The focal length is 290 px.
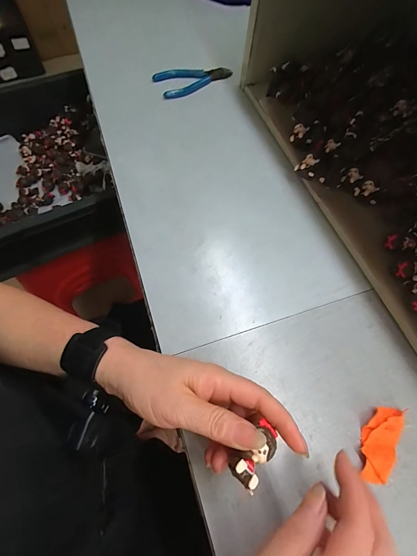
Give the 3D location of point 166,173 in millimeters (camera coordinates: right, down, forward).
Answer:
(-57, -141, 383)

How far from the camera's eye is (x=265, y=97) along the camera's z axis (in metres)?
0.422

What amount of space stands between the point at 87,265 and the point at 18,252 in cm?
15.9

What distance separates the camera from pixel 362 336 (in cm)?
30.2

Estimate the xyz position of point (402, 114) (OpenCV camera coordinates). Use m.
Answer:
(0.267, -0.225, 0.394)

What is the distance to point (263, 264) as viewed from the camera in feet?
1.093

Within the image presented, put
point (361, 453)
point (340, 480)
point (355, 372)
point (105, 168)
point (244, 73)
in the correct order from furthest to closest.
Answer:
1. point (105, 168)
2. point (244, 73)
3. point (355, 372)
4. point (361, 453)
5. point (340, 480)

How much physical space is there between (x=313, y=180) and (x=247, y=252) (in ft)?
0.440

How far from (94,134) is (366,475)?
704mm

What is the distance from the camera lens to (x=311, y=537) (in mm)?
182

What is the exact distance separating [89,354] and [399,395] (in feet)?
0.965

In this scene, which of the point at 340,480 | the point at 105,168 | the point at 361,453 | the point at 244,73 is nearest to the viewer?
the point at 340,480

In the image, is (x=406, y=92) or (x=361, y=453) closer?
(x=361, y=453)

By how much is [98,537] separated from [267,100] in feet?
1.872

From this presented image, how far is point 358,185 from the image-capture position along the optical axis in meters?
0.362

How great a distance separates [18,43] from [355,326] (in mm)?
1775

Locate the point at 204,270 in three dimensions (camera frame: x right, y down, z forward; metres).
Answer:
(-0.004, -0.008, 0.324)

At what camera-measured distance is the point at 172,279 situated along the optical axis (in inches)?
12.43

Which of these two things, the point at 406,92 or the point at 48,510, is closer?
the point at 48,510

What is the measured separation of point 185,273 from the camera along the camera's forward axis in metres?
0.320

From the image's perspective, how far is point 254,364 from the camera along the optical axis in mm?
287

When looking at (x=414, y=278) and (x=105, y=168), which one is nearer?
(x=414, y=278)

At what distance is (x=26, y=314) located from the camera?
0.842 feet
